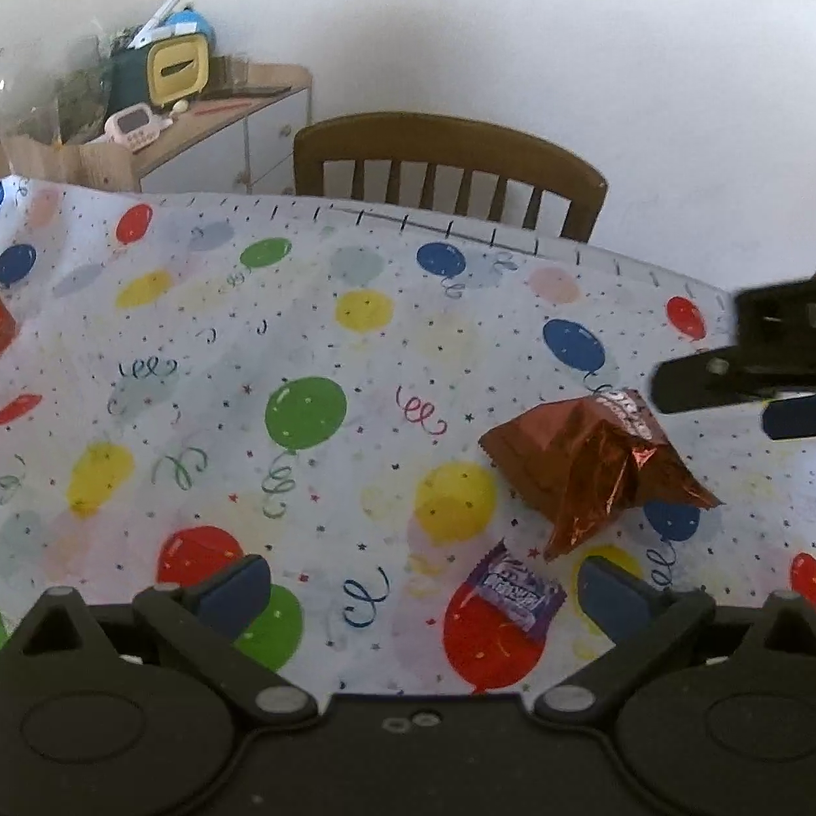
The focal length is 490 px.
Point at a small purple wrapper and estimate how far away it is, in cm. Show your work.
Location: (530, 598)
Endpoints: (502, 612), (533, 572)
Size in the image = √((533 − 502)² + (612 − 572)²) = 51 px
Actual size ≈ 2.1 cm
Depth = focal length × actual size ÷ size in the image = 490 × 2.1 ÷ 51 = 20.2 cm
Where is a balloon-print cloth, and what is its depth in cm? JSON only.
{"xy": [283, 379], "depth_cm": 26.5}
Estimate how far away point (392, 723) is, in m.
0.055
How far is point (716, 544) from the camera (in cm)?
22.6
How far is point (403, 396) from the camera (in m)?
0.267
